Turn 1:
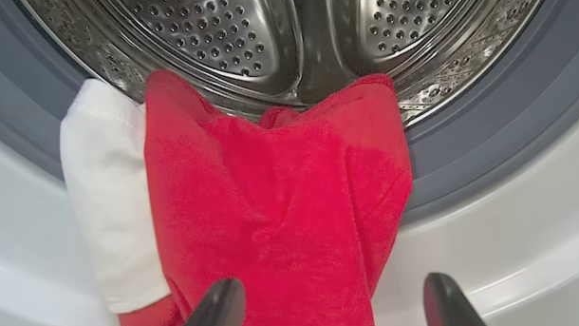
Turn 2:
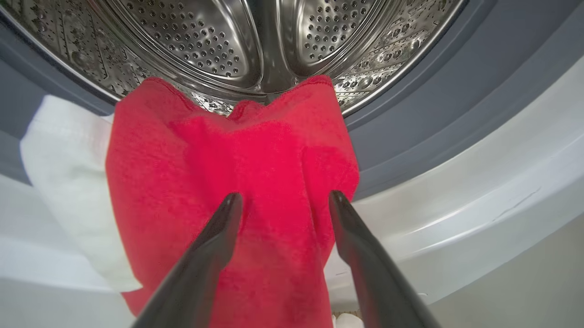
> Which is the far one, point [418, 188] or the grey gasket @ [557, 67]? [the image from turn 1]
point [418, 188]
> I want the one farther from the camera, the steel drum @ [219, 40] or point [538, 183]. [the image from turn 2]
the steel drum @ [219, 40]
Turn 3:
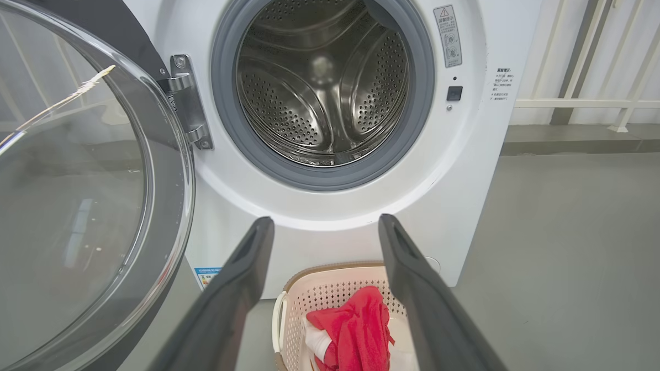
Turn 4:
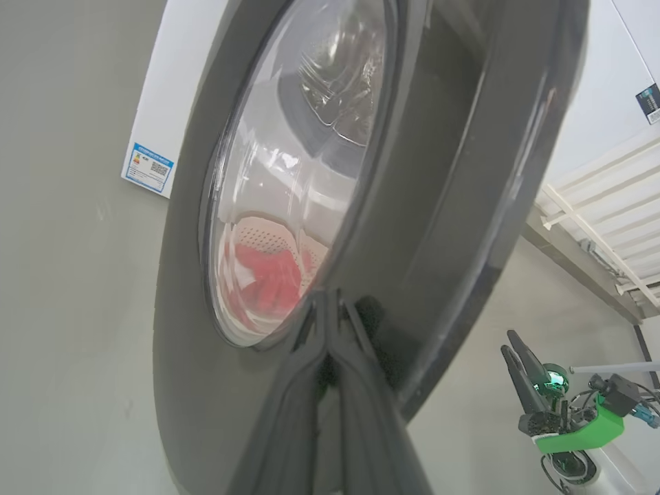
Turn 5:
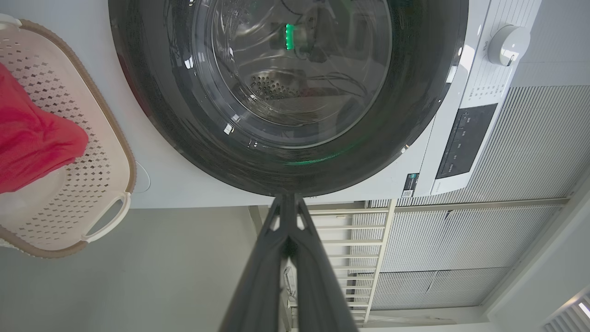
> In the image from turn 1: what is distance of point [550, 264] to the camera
25 centimetres
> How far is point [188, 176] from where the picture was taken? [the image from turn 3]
29 centimetres
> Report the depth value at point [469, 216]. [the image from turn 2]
16 centimetres
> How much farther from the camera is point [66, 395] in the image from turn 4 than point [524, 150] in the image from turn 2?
38 centimetres
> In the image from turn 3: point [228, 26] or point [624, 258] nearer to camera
point [228, 26]
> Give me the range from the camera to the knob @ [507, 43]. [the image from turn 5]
33 centimetres
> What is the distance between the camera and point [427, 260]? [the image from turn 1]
27 centimetres
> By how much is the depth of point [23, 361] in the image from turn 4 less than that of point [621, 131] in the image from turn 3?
92 centimetres
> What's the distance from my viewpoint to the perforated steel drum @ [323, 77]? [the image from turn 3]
76 centimetres
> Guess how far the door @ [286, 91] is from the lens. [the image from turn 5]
40 centimetres
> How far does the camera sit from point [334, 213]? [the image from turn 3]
53 centimetres
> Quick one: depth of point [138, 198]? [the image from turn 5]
53 centimetres
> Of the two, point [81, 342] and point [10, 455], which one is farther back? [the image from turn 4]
point [81, 342]
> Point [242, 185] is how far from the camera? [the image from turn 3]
50 centimetres
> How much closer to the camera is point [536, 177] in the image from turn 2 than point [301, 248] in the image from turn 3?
40 centimetres
